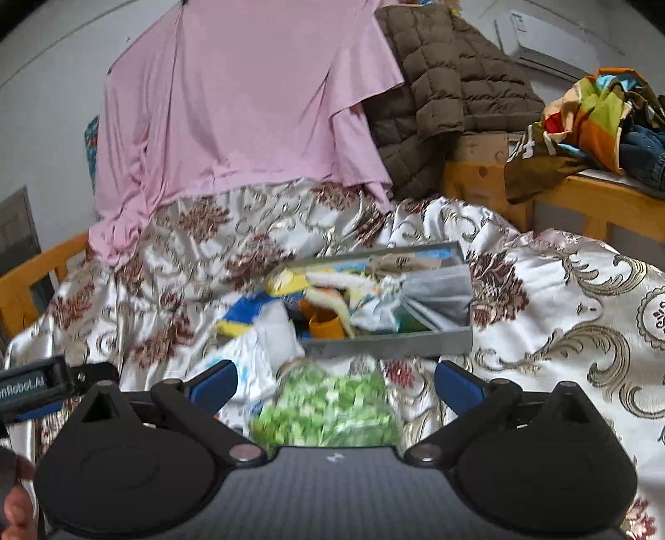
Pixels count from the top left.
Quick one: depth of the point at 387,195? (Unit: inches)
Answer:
about 33.9 inches
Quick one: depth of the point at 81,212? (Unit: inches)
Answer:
about 41.2 inches
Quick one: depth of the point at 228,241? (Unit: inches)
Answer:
about 28.4 inches
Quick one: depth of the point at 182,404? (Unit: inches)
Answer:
about 2.9 inches
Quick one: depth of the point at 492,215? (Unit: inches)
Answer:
about 20.4 inches
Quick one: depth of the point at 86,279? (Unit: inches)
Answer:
about 23.1 inches
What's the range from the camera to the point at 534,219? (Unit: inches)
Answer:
about 19.2 inches
